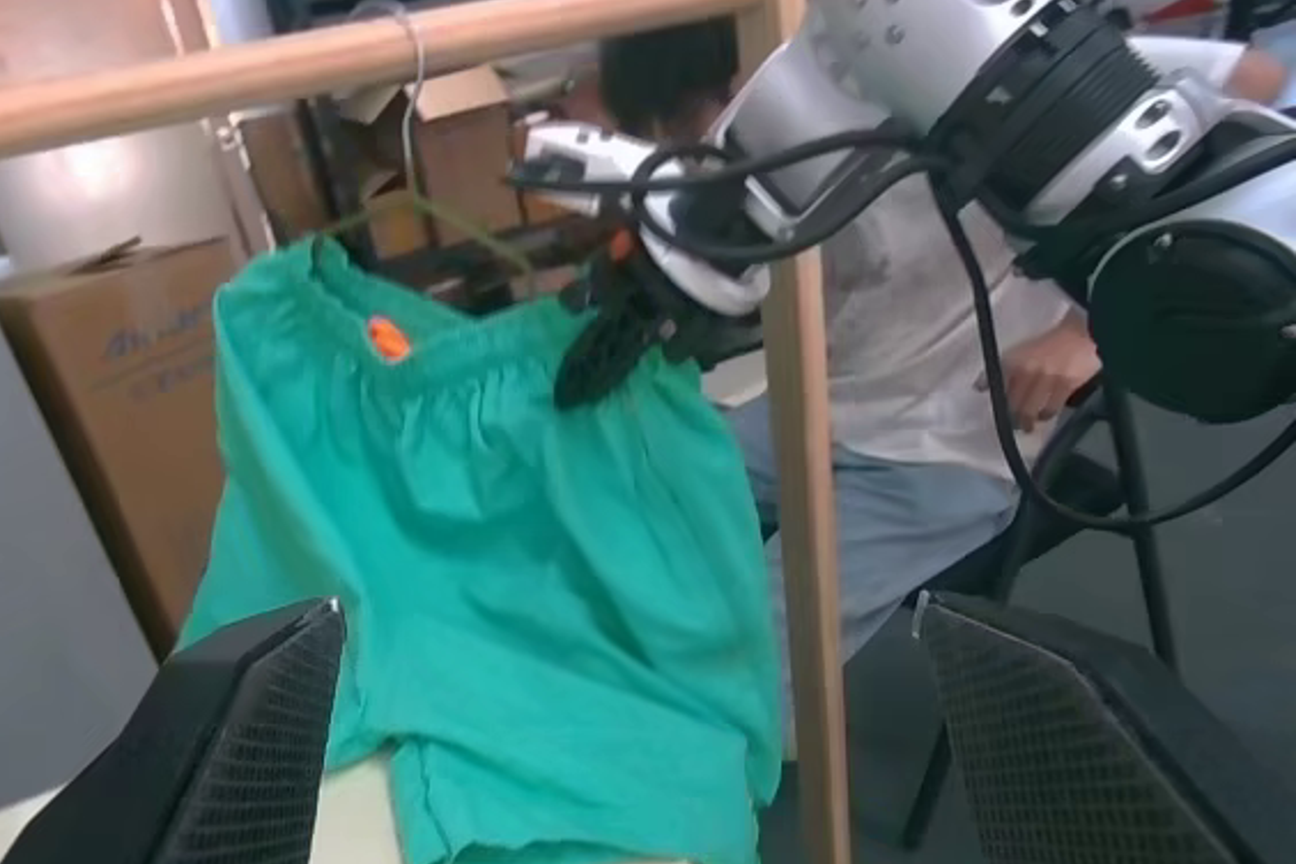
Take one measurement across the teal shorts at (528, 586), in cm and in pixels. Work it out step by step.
Real size: about 29.2 cm
Endpoints: (210, 552), (770, 613)
Size in pixels = sqrt((770 - 210)^2 + (613 - 552)^2) = 563 px
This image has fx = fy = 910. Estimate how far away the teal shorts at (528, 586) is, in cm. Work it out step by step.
Depth = focal length * real size / size in pixels = 910 * 29.2 / 563 = 47.2 cm
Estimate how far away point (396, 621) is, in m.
0.460
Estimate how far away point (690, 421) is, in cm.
41.2
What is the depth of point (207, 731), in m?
0.070
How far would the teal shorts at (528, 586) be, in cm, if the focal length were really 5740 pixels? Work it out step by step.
Depth = focal length * real size / size in pixels = 5740 * 29.2 / 563 = 297.7 cm
